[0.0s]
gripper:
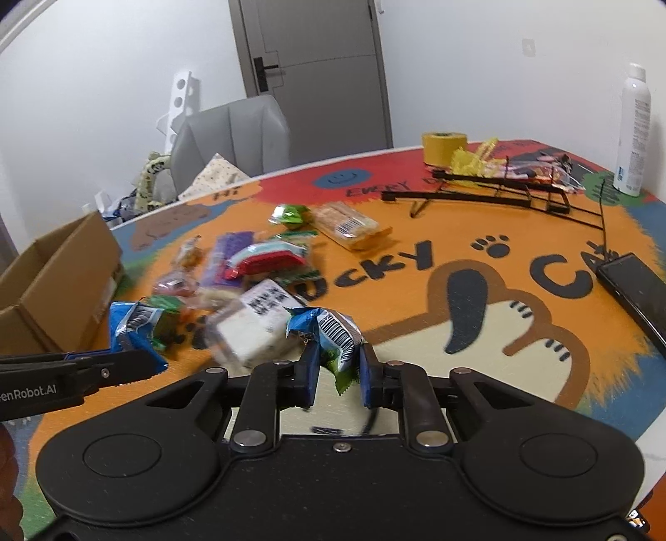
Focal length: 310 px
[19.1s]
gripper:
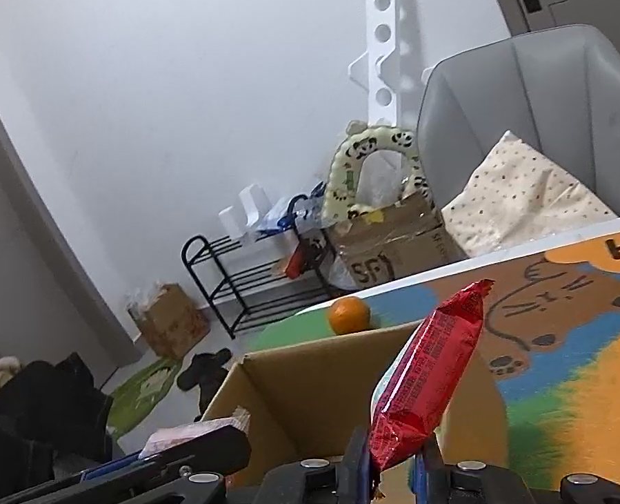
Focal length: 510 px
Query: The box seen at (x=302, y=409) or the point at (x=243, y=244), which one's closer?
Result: the box seen at (x=302, y=409)
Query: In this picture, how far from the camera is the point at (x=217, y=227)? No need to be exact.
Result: about 243 cm
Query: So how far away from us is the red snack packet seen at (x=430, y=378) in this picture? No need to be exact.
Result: about 12 cm
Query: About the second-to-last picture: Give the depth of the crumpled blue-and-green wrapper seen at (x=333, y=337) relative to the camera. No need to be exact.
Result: about 14 cm
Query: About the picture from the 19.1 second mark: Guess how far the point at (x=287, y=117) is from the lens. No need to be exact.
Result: about 206 cm
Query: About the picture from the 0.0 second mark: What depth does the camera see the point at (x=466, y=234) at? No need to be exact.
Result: about 31 cm
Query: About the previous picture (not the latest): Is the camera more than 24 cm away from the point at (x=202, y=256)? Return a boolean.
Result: true
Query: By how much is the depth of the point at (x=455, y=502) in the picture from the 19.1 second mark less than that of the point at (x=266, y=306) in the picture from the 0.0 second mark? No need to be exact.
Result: 13 cm
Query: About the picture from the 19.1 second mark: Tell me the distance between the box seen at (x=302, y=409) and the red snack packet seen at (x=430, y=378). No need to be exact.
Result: about 23 cm
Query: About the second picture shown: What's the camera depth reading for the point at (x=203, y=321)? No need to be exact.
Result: about 267 cm
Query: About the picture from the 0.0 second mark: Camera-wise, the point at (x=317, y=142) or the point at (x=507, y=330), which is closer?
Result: the point at (x=507, y=330)
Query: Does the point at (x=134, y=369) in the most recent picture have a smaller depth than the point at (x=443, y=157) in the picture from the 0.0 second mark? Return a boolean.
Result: false
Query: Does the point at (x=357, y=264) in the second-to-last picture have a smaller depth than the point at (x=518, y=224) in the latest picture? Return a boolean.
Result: true
